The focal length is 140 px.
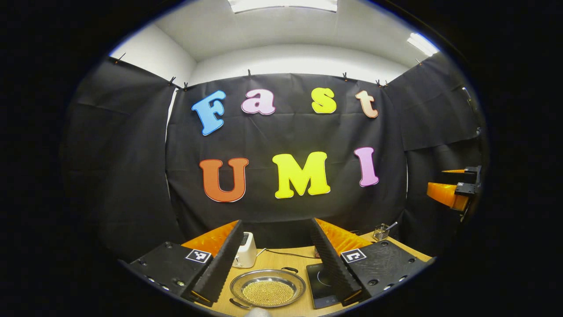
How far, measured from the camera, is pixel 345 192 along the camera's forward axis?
794 millimetres

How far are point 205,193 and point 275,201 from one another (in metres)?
0.434

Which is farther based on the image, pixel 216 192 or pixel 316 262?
pixel 216 192

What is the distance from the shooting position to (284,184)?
79.4cm

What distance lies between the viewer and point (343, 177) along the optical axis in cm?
80.9

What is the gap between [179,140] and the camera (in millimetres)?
754

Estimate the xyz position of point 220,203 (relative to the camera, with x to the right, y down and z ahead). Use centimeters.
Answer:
(-36.6, 28.9, 76.0)

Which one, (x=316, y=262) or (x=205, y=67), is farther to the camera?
(x=205, y=67)

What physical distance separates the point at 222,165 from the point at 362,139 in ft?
2.978

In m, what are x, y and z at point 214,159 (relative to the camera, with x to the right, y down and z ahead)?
(-0.393, -0.012, 0.774)

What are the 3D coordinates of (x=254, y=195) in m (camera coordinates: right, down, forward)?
(-0.149, 0.224, 0.780)

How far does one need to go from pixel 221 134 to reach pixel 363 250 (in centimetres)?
86.5

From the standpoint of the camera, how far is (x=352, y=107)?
825 mm

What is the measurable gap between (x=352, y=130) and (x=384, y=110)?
0.364 m

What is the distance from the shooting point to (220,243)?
0.088 metres

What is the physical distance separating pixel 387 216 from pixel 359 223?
0.214 meters

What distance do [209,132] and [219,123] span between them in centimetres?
9.1

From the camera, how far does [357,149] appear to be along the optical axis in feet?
2.672

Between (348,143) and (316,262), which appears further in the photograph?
(348,143)

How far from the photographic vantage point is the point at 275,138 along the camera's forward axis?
80.2 centimetres

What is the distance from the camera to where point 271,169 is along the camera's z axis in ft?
2.609
